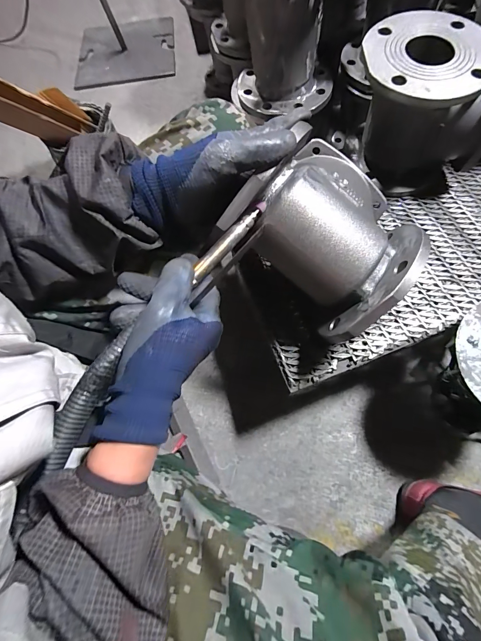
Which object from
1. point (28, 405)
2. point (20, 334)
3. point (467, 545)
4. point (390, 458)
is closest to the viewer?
point (28, 405)

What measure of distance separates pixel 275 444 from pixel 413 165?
0.565 m

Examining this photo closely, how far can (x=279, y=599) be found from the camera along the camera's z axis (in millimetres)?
256

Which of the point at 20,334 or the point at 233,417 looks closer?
the point at 20,334

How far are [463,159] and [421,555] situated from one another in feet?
1.788

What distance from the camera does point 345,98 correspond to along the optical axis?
2.689ft

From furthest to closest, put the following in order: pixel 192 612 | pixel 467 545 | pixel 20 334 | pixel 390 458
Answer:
pixel 390 458
pixel 467 545
pixel 192 612
pixel 20 334

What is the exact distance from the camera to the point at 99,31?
3.715 feet

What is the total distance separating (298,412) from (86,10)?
8.067 ft

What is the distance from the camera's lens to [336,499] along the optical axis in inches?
23.08

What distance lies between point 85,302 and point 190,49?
1.190 m

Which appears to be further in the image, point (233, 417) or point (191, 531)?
point (233, 417)

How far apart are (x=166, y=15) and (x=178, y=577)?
1.629 metres

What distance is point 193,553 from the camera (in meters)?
0.296

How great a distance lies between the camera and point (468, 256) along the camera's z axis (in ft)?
1.537

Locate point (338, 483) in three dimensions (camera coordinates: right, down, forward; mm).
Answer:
(182, 285, 594)

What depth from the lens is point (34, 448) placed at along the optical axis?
0.631 feet

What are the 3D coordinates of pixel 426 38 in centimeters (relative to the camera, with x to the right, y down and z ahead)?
(25.8, -39.1, 37.0)

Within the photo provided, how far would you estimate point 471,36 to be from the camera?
35.8 centimetres

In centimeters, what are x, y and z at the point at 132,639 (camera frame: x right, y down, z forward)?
(-6.1, 18.7, 22.5)

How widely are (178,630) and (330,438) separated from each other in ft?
1.382

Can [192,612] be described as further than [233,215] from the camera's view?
No

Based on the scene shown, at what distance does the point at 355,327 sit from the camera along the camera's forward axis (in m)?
0.342
